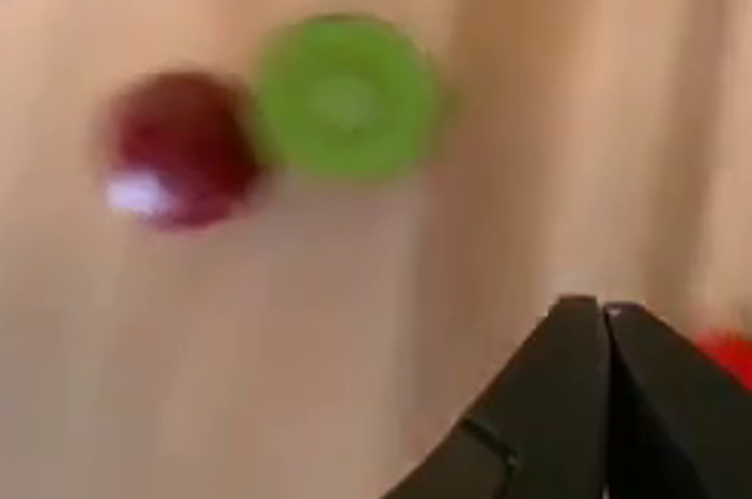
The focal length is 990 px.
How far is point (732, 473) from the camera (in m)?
0.07
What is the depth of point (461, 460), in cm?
6.9
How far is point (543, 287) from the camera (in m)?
0.29
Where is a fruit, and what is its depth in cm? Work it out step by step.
Pixel: (184, 165)
Edges: (185, 71), (185, 226)
Apparent size = 226 − 71 = 155 px
Physical size ≈ 4.4 cm
Distance = focal length × physical size / apparent size = 990 × 4.4 / 155 = 28.1 cm
